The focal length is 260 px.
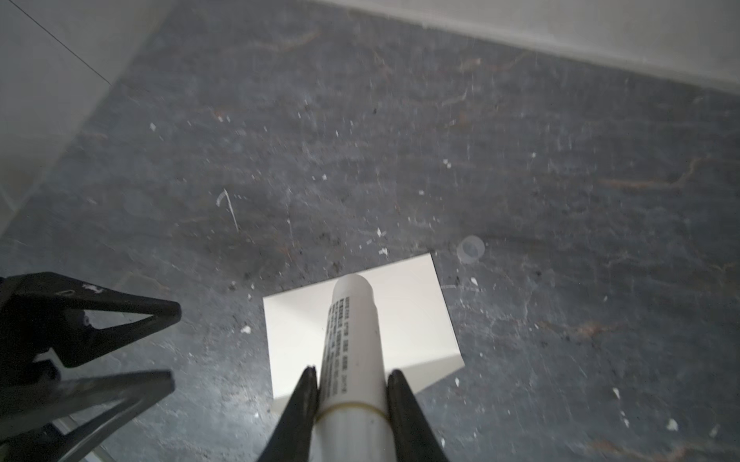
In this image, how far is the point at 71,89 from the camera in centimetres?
48.6

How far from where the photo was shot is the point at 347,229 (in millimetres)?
352

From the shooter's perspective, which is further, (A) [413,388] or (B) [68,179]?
(B) [68,179]

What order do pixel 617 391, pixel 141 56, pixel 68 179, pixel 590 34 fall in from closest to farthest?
pixel 617 391 < pixel 590 34 < pixel 68 179 < pixel 141 56

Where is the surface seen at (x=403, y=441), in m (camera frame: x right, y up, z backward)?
(0.008, -0.050, -0.067)

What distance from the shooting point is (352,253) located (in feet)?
1.12

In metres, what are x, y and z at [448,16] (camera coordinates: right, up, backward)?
(0.126, 0.326, -0.435)

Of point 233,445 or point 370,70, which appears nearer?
point 233,445

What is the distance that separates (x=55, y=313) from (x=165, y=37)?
1.884ft

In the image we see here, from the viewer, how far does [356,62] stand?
16.93 inches

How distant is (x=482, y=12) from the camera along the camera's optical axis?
16.40 inches

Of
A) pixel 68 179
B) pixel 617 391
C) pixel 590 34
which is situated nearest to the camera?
pixel 617 391

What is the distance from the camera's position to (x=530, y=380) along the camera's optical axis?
28.7cm

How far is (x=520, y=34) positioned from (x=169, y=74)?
0.60 metres

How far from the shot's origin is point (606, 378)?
28.3 centimetres

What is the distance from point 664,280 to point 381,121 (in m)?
0.37

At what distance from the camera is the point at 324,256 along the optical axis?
344 millimetres

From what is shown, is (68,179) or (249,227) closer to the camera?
(249,227)

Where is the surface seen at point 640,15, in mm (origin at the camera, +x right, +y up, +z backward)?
(339, 255, -356)

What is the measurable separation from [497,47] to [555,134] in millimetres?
158

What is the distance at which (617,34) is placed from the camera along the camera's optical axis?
0.38 meters

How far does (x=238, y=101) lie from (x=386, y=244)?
1.118ft

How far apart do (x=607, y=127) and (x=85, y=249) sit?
2.499 ft
